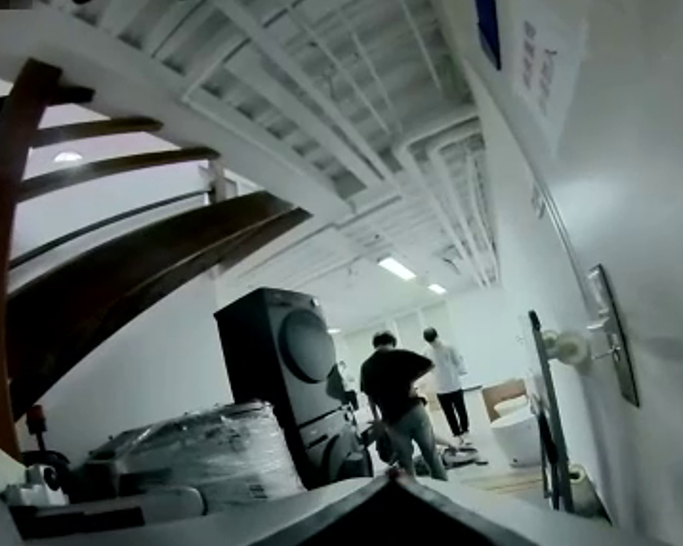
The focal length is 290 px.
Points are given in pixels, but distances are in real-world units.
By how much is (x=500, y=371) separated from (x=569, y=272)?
432.9cm

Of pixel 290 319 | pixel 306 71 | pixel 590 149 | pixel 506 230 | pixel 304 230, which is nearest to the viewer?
pixel 590 149

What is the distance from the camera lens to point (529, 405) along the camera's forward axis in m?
2.432

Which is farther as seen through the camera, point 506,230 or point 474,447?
point 474,447

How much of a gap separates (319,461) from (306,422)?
0.237 metres

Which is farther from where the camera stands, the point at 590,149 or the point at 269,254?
the point at 269,254

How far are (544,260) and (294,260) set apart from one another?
2790 mm

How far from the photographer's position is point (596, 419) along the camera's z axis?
0.755 m

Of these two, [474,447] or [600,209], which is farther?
[474,447]

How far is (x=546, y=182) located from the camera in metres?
0.682

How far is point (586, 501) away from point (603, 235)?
1.406 m

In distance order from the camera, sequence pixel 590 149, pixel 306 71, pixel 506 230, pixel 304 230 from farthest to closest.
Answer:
1. pixel 304 230
2. pixel 506 230
3. pixel 306 71
4. pixel 590 149

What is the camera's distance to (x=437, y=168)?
190.9 centimetres

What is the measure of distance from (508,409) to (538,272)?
229.2cm

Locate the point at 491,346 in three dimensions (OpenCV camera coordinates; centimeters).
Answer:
(259.1, 122.2, 444.3)

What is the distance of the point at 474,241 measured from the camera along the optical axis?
11.040 ft

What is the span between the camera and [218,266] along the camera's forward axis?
2.929 metres

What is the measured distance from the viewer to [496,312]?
178.59 inches

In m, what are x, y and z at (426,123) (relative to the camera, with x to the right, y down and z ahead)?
(0.442, -0.853, 1.532)

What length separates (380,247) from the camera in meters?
3.899

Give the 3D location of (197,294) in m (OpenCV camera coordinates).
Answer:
(-1.454, 0.182, 2.854)

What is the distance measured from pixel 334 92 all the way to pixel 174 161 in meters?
0.933

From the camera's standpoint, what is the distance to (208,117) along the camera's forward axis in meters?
1.309
